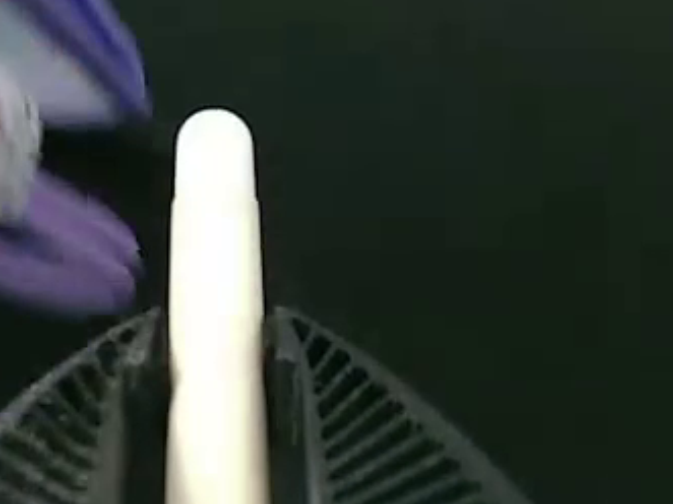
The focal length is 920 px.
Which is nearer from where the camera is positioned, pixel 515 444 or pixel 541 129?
pixel 515 444

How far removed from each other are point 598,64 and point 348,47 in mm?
88

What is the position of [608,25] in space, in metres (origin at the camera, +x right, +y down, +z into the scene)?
(0.100, -0.084, 0.342)

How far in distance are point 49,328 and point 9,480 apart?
0.501ft

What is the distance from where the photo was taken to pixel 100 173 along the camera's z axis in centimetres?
27.5

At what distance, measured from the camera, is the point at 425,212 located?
280 mm

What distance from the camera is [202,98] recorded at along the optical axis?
0.977ft

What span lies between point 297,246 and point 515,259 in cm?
6.3

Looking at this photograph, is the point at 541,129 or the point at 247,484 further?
the point at 541,129

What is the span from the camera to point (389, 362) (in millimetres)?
248

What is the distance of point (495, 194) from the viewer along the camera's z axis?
288mm

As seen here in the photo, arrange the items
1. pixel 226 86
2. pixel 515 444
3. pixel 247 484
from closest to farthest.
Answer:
pixel 247 484 → pixel 515 444 → pixel 226 86

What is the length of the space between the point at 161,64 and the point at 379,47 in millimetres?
77

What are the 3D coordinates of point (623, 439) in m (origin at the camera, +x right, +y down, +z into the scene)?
(0.071, 0.047, 0.243)

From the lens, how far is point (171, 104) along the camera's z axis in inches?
11.63

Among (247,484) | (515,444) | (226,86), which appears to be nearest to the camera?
(247,484)

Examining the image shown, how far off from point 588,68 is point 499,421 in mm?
145

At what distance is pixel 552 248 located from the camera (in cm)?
27.6

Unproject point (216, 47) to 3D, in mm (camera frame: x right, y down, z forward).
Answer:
(-42, -71, 314)

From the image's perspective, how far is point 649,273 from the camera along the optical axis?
0.902 ft

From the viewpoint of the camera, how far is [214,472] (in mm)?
127

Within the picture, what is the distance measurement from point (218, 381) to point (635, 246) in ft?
0.602
